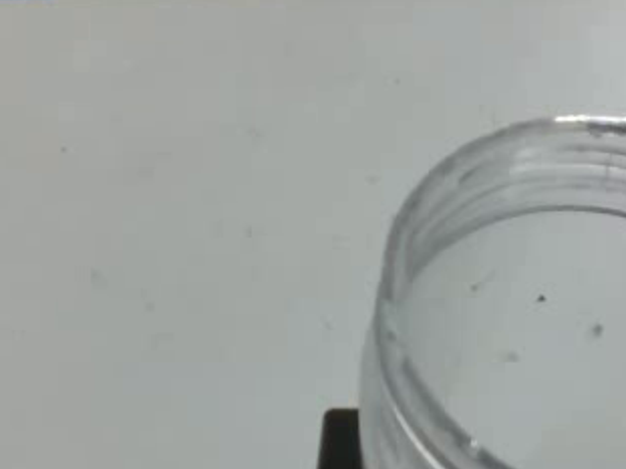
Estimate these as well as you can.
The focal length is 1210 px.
how far the spot at [294, 337] from the spot at [133, 347]
In inches, please. Round it. Digits only. -> 3
Give the 3D distance separating the spot at [65, 99] and the spot at [433, 51]. In inches, please. Round it. Digits only. -> 9
Looking at this photo, what's the depth of the spot at [433, 51]? In inches, please. Round it. Digits only. -> 30
Can you measure the spot at [107, 284] to the spot at [353, 15]? In inches, please. Round it. Digits only. -> 10
Estimate the distance from the camera to the spot at [35, 377]. In inches, please. Round it. Digits only. -> 24
which is nearer, the spot at [65, 99] or the spot at [133, 347] -> spot at [133, 347]
